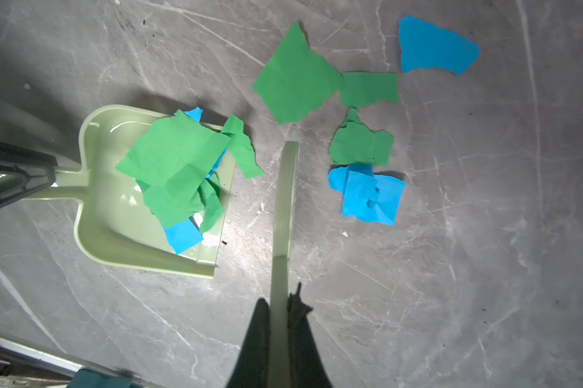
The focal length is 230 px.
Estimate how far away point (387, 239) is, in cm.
22.1
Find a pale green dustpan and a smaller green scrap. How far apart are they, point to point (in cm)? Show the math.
Pale green dustpan: at (120, 237), depth ≈ 20.4 cm
Smaller green scrap: at (358, 146), depth ≈ 19.8 cm
Gap across the image ≈ 22.3 cm
Depth gap = 20.4 − 19.8 = 0.6 cm
Total distance = √(gap across the image² + depth gap²) = √(22.3² + 0.6²) = 22.3 cm
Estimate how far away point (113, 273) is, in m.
0.214
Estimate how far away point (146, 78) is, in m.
0.179
